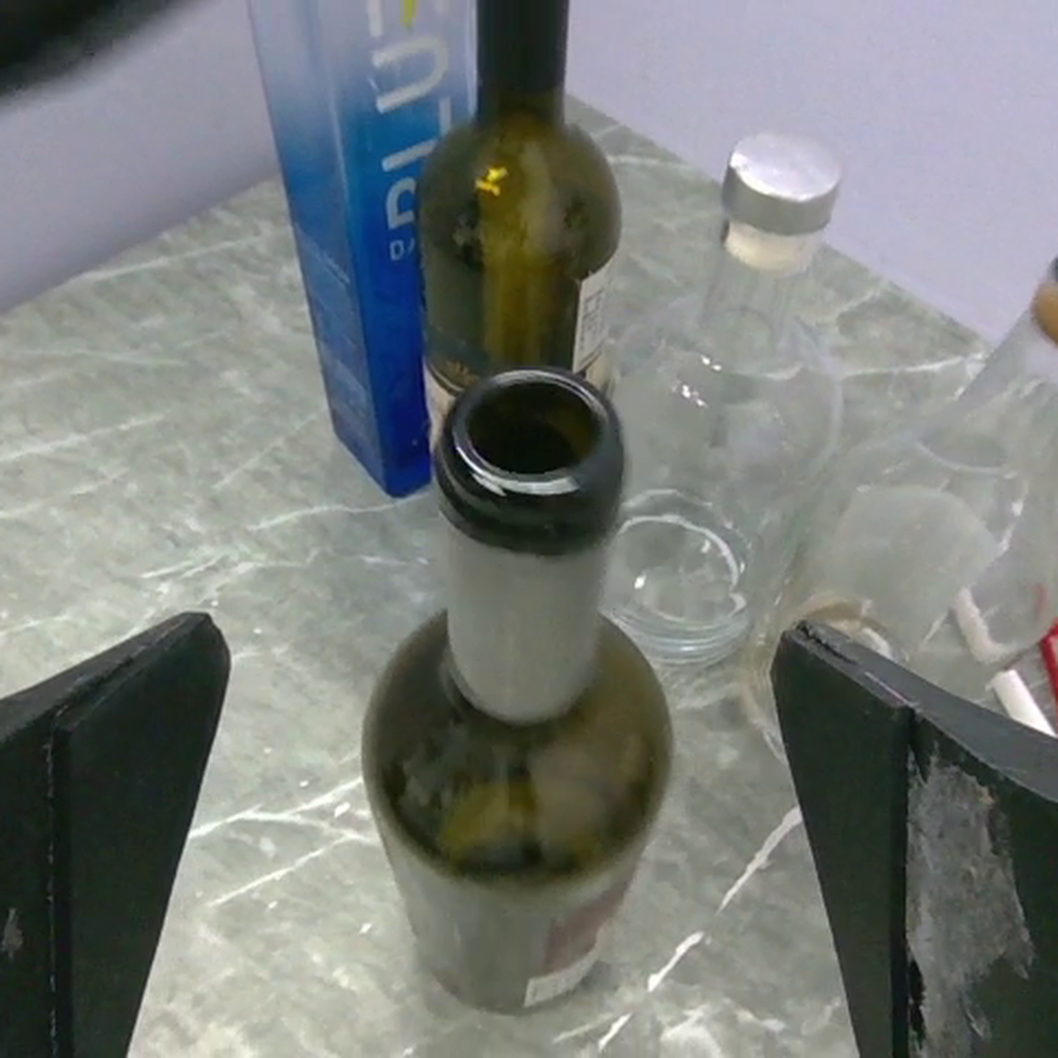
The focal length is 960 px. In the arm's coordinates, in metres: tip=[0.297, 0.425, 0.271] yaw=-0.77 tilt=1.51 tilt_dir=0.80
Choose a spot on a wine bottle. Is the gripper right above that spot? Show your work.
Wine bottle: pixel (514, 726)
Spot straight below the gripper: (496, 784)
Offset right in the picture ≈ 0.003 m
Offset up in the picture ≈ 0.007 m
Picture right, in the arm's axes = (cos(yaw), sin(yaw)) = (cos(-0.77), sin(-0.77)) = (0.718, -0.696)
Picture up, in the arm's axes = (-sin(yaw), cos(yaw)) = (0.696, 0.718)
Move = offset right * picture right + offset up * picture up = 0.003 * (0.718, -0.696) + 0.007 * (0.696, 0.718) = (0.007, 0.003) m
Goal = tip + move = (0.297, 0.425) + (0.007, 0.003) = (0.304, 0.428) m
Length of the move = sqrt(0.007^2 + 0.003^2) = 0.008 m
Lined up (within 0.02 m)? 0.008 < 0.02, so yes
